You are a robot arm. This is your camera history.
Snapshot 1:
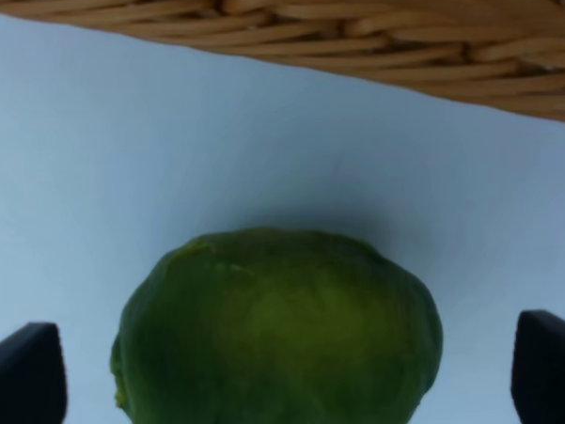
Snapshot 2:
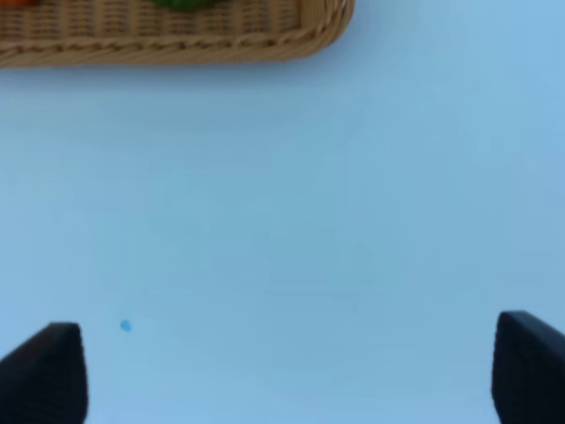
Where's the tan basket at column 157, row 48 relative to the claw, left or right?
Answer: left
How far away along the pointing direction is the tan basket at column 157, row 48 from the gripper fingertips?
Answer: 25.3 centimeters
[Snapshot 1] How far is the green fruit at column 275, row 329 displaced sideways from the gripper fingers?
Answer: 0.3 centimeters to the left
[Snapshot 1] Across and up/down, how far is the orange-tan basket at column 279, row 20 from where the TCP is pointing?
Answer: 0.2 centimeters to the left, 6.4 centimeters up
